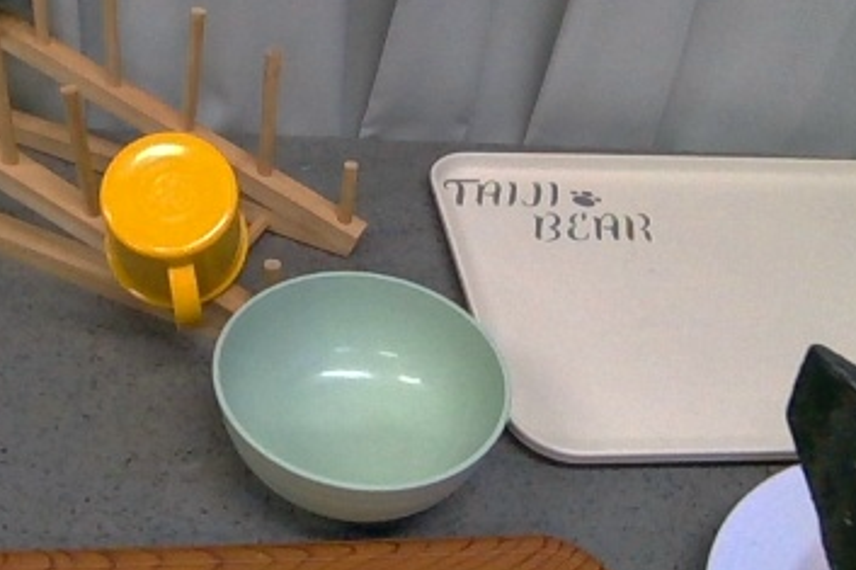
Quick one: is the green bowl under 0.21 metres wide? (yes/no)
yes
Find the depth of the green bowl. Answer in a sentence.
Its depth is about 0.499 metres.
